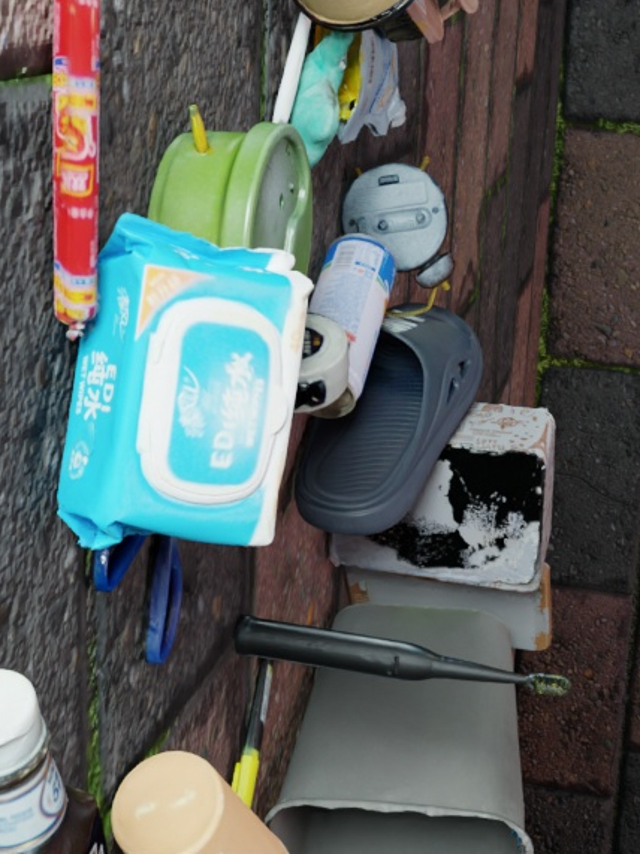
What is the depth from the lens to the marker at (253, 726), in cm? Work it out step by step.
Edges: (266, 659), (240, 799)
Real size across the view ≈ 9.6 cm
Apparent size = sqrt((266 - 240)^2 + (799 - 659)^2) = 142 px
Focal length ≈ 1370 px
Depth = focal length * real size / apparent size = 1370 * 9.6 / 142 = 92.6 cm
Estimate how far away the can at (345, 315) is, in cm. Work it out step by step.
Edges: (367, 236), (316, 418)
Real size across the view ≈ 13.3 cm
Apparent size = sqrt((367 - 316)^2 + (418 - 236)^2) = 189 px
Depth = focal length * real size / apparent size = 1370 * 13.3 / 189 = 96.4 cm
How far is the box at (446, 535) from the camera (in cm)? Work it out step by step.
Edges: (513, 405), (513, 648)
Real size across the view ≈ 20.2 cm
Apparent size = 648 - 405 = 243 px
Depth = focal length * real size / apparent size = 1370 * 20.2 / 243 = 113.9 cm
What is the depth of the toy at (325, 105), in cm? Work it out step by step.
Edges: (338, 31), (309, 163)
Real size across the view ≈ 8.6 cm
Apparent size = sqrt((338 - 309)^2 + (163 - 31)^2) = 135 px
Depth = focal length * real size / apparent size = 1370 * 8.6 / 135 = 87.3 cm
